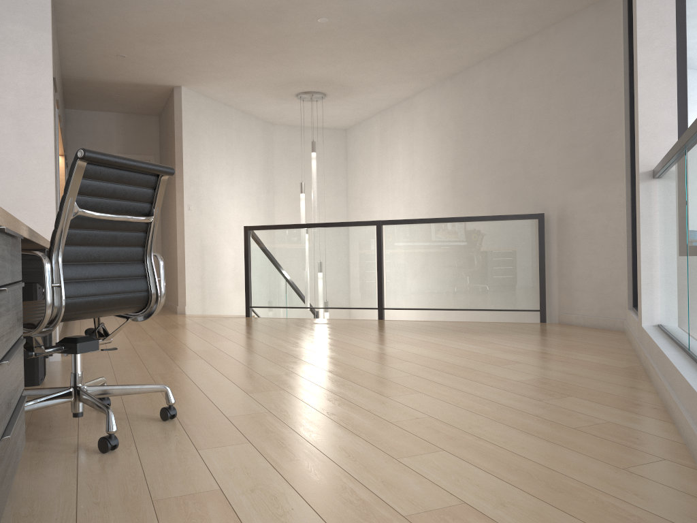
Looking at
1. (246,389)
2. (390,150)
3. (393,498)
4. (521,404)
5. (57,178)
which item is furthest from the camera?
(390,150)

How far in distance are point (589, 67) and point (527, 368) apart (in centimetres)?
302

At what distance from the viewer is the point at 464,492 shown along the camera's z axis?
5.22 feet

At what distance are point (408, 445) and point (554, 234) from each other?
3.98 meters

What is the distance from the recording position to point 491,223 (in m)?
5.69

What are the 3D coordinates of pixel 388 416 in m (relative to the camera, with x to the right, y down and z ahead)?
(0.16, 0.61, 2.37)

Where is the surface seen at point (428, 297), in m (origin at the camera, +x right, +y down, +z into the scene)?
(0.78, 0.36, 5.92)

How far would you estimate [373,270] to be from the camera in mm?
6119

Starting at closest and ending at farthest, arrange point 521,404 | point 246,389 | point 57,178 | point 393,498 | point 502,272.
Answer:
point 393,498 < point 521,404 < point 246,389 < point 57,178 < point 502,272

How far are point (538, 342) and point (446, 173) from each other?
3257mm

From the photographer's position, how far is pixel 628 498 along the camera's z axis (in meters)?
1.53

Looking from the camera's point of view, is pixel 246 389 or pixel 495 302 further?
pixel 495 302

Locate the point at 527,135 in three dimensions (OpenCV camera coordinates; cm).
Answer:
(172, -121, 581)

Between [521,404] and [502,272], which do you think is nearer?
[521,404]

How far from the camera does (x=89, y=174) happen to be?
2.01 meters

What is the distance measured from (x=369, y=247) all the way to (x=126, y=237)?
158 inches

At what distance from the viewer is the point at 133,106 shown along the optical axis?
803cm

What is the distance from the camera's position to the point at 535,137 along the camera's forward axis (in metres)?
5.70

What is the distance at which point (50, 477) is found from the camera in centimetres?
176

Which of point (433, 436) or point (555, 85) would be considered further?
point (555, 85)

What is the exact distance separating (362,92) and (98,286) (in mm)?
5976

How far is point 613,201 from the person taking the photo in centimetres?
488

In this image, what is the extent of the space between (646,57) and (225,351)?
3194mm
